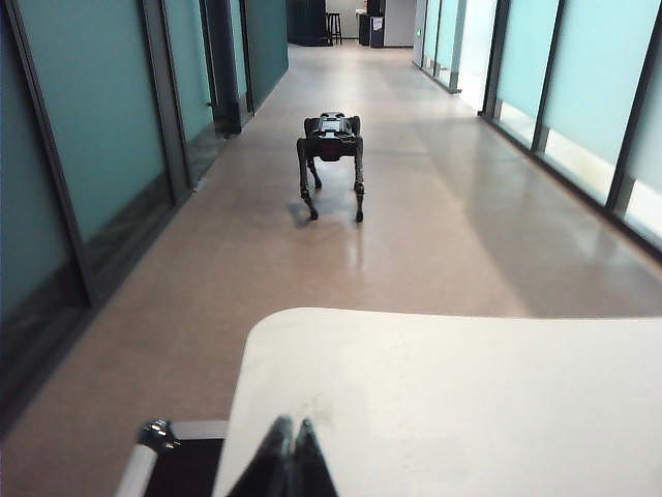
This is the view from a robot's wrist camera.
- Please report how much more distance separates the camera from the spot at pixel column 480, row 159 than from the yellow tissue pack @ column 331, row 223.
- yellow tissue pack not found
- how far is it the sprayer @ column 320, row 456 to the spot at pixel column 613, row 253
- sprayer not visible
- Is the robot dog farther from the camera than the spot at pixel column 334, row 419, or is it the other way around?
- the robot dog
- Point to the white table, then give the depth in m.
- column 465, row 392, 0.32 metres
